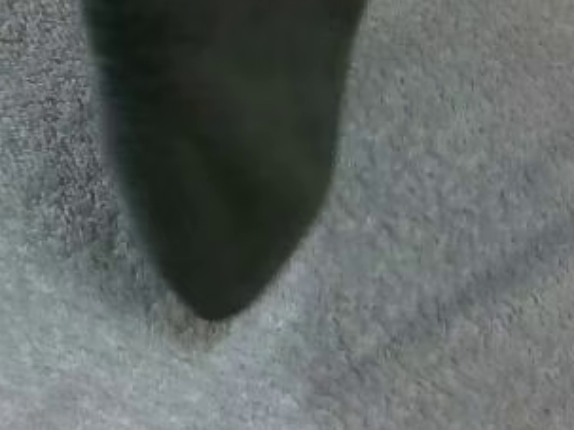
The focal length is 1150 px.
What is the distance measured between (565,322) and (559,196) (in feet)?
0.144

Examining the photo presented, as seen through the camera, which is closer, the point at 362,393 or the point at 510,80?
the point at 362,393

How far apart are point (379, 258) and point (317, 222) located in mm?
23

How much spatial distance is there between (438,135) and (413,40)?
0.119ft

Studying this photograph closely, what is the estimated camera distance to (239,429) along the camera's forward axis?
344mm

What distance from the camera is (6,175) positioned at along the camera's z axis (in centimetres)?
37.2

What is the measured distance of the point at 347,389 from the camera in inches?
13.81

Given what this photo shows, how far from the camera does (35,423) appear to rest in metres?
0.342

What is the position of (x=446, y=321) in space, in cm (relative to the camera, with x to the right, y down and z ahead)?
(5.0, 3.3, 36.1)

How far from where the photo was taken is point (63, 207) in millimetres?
369

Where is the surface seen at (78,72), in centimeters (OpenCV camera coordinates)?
(-6.8, -4.6, 38.7)

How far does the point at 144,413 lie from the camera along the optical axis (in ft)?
1.131

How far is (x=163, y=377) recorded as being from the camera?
34.9 centimetres

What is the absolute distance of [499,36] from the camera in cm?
40.1

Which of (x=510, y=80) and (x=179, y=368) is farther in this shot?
(x=510, y=80)

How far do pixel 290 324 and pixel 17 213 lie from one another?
0.092 metres

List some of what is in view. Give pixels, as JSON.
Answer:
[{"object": "towel", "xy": [215, 46]}]
